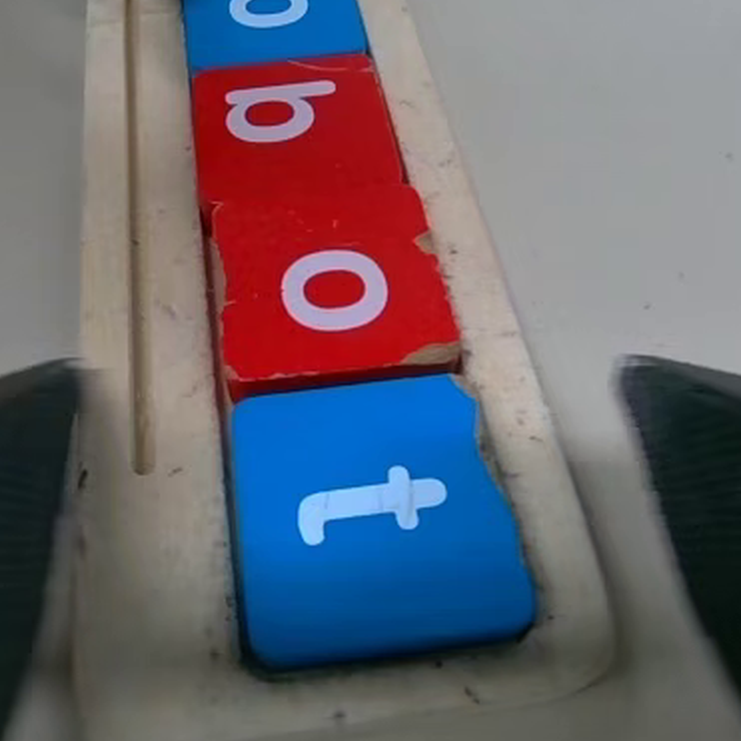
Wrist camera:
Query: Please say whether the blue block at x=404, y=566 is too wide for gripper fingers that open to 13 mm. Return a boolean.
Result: true
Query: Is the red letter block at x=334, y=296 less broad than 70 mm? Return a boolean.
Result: true
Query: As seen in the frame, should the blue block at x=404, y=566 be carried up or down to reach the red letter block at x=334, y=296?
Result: up
